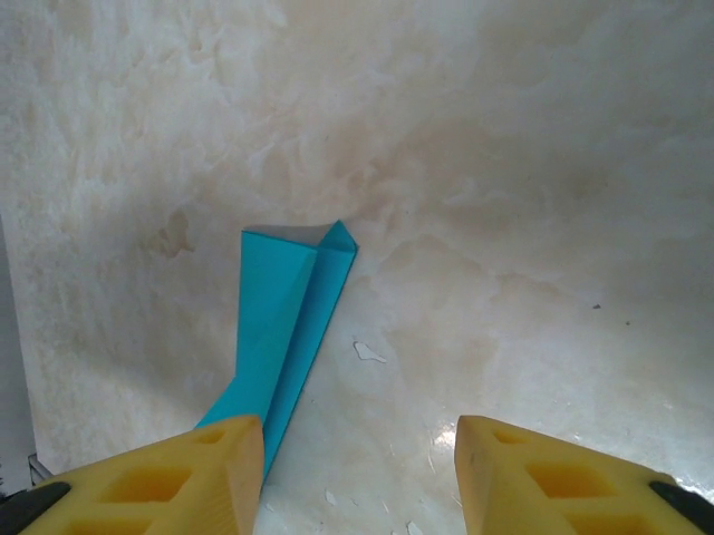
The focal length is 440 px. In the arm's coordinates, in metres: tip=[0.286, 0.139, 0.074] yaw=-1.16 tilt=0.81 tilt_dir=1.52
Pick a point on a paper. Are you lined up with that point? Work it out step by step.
Paper: at (293, 324)
Where the gripper would land if it went straight down: (495, 364)
Gap right in the picture ≈ -0.094 m
Gap up in the picture ≈ -0.001 m
Picture right, in the arm's axes = (cos(yaw), sin(yaw)) = (cos(-1.16), sin(-1.16)) = (0.399, -0.917)
Picture up, in the arm's axes = (-sin(yaw), cos(yaw)) = (0.917, 0.399)
Move = gap right * picture right + gap up * picture up = -0.094 * (0.399, -0.917) + (-0.001) * (0.917, 0.399) = (-0.038, 0.086) m
Target = tip + move = (0.286, 0.139) + (-0.038, 0.086) = (0.248, 0.225) m
Length of the move = sqrt((-0.038)^2 + 0.086^2) = 0.094 m
Lined up (within 0.02 m)? 0.094 >= 0.02, so no
